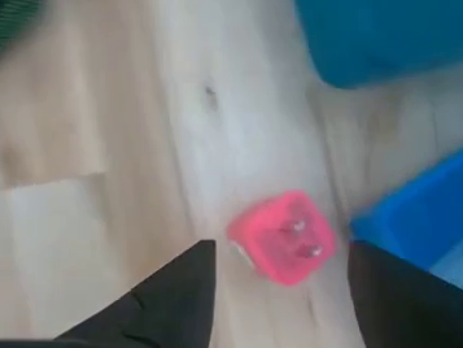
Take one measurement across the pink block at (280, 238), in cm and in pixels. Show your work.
True span ≈ 3.7 cm
Edge pixels: (251, 264), (317, 207)
Span in pixels = √((317 - 251)² + (264 - 207)²) = 87 px
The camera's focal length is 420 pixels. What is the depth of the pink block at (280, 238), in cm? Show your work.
Distance from the camera = focal length × true span / span in pixels = 420 × 3.7 / 87 = 17.9 cm
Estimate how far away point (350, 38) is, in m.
0.18
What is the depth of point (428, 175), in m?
0.18
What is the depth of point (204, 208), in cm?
21.1
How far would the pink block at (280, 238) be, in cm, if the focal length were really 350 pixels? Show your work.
Distance from the camera = focal length × true span / span in pixels = 350 × 3.7 / 87 = 14.9 cm
